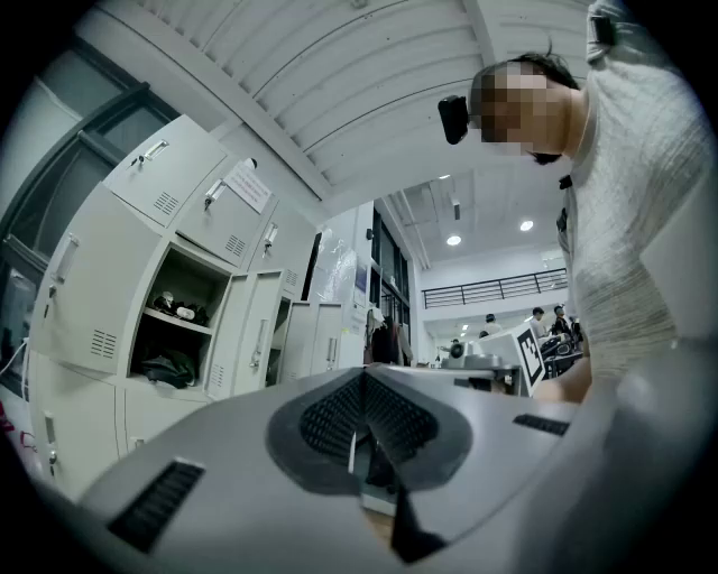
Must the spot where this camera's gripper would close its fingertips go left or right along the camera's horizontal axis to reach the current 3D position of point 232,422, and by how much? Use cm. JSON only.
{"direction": "left", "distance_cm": 5.6}

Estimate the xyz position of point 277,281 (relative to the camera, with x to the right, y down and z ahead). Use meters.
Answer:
(-0.226, -0.016, 0.445)

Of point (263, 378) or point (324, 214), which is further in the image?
point (324, 214)

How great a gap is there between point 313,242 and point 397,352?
1.767 meters

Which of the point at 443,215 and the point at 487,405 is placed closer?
the point at 487,405

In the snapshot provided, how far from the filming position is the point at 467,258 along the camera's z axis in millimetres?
4970

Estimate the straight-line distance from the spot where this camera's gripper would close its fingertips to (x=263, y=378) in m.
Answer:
0.377

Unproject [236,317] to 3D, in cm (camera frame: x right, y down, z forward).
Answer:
(-36.3, 9.0, 43.3)

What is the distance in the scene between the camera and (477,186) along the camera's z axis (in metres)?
2.982

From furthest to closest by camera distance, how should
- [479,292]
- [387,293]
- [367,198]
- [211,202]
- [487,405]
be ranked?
1. [479,292]
2. [387,293]
3. [367,198]
4. [211,202]
5. [487,405]

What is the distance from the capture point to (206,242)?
42.3cm

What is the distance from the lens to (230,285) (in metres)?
0.494

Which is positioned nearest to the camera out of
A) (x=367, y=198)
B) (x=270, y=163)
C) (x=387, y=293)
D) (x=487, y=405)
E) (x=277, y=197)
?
(x=487, y=405)

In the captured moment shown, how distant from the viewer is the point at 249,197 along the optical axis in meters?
0.563

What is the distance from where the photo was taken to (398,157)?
3.909 ft

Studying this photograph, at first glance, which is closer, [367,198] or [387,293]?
[367,198]

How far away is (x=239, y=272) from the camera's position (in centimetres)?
52.8

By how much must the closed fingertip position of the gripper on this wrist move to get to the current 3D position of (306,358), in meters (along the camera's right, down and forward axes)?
(-0.216, 0.231, 0.525)

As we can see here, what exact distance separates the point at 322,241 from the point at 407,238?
13.634 feet

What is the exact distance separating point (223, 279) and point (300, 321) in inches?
13.96

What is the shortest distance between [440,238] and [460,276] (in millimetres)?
1379

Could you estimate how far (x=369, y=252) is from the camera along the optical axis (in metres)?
2.529

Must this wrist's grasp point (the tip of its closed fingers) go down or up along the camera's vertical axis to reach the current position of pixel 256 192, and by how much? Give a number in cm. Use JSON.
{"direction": "up", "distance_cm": 45.4}

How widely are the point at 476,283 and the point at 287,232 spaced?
17.764ft

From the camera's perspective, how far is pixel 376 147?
1.185 metres

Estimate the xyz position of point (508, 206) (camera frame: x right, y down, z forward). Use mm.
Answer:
(3691, -1996, 3122)

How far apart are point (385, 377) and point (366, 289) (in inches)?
86.81
